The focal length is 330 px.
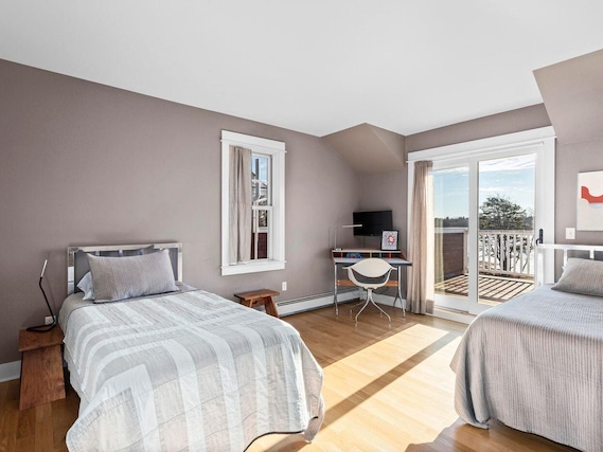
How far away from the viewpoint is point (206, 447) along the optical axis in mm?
1503

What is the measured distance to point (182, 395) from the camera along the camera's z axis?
57.8 inches

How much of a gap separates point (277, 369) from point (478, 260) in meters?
3.48

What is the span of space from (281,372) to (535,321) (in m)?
1.55

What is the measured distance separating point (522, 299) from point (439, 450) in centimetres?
133

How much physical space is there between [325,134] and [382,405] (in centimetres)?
366

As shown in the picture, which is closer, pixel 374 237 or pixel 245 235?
pixel 245 235

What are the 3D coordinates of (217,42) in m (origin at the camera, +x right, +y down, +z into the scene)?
(-0.62, -1.34, 2.40)

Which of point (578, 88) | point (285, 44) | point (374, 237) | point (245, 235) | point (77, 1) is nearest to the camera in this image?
point (77, 1)

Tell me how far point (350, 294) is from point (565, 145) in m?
3.34

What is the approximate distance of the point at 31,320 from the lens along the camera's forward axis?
271cm

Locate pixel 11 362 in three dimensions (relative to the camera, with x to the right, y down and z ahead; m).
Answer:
(-2.37, 1.12, 2.62)

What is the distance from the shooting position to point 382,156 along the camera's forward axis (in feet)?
15.9

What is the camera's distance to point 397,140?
4.84 metres

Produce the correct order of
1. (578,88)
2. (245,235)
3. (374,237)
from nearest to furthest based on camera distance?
1. (578,88)
2. (245,235)
3. (374,237)

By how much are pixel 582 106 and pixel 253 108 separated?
3.22 metres

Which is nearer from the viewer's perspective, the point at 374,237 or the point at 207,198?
the point at 207,198

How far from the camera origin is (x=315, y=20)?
2.15m

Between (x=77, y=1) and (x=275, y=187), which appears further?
(x=275, y=187)

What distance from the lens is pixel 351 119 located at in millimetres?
4176

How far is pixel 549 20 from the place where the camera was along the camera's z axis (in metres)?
2.19

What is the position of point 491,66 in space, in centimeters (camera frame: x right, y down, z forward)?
(158, -134, 280)

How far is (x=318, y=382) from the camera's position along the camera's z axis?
1.99 m
